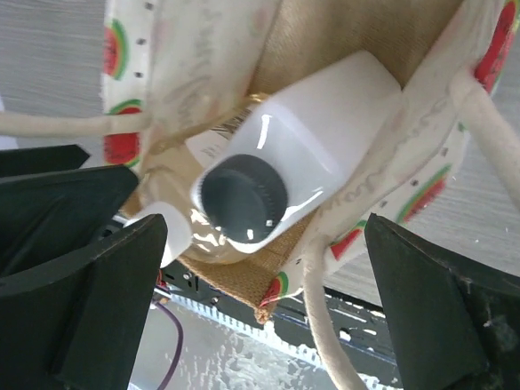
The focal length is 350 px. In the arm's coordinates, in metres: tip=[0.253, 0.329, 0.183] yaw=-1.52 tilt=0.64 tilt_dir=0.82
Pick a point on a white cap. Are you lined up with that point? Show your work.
White cap: at (179, 240)
Spot straight below the gripper: (264, 223)
Gap right in the image: about -0.049 m
Gap up in the image: about -0.024 m
Image right, in the arm's axes = (cos(yaw), sin(yaw)) = (cos(-1.52), sin(-1.52)) = (0.051, -0.999)
Image up, in the arm's axes = (-sin(yaw), cos(yaw)) = (0.999, 0.051)
Move = gap right * image right + gap up * image up = -0.049 * (0.051, -0.999) + (-0.024) * (0.999, 0.051) = (-0.026, 0.048) m
Target = tip + move = (0.253, 0.329) + (-0.026, 0.048) = (0.227, 0.377) m
Distance to move = sqrt((-0.026)^2 + 0.048^2) = 0.055 m
Lined up (within 0.02 m)? 0.055 >= 0.02, so no
